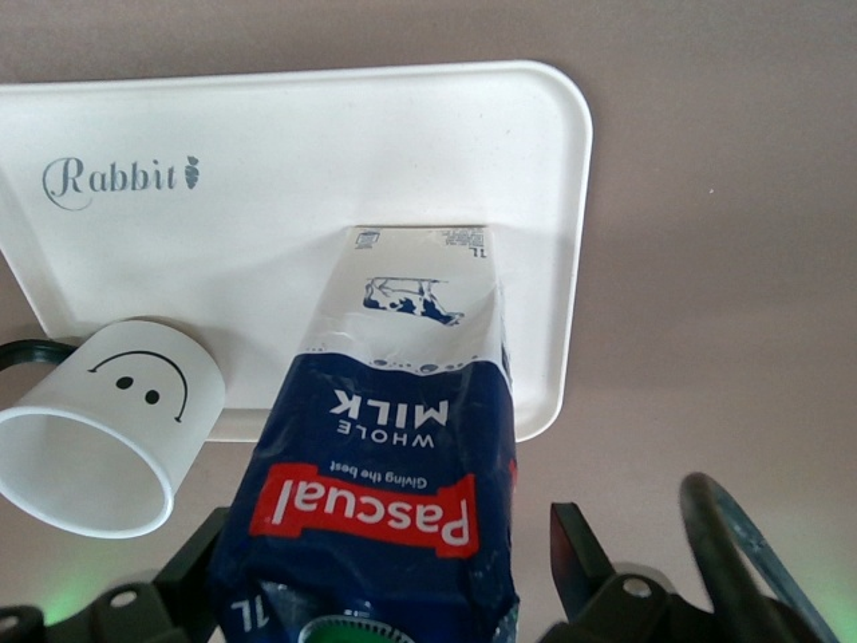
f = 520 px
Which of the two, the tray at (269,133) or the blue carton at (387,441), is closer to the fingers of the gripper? the blue carton
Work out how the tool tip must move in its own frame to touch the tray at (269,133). left: 2.6 inches, then up: 5.5 inches, then forward: 4.0 inches
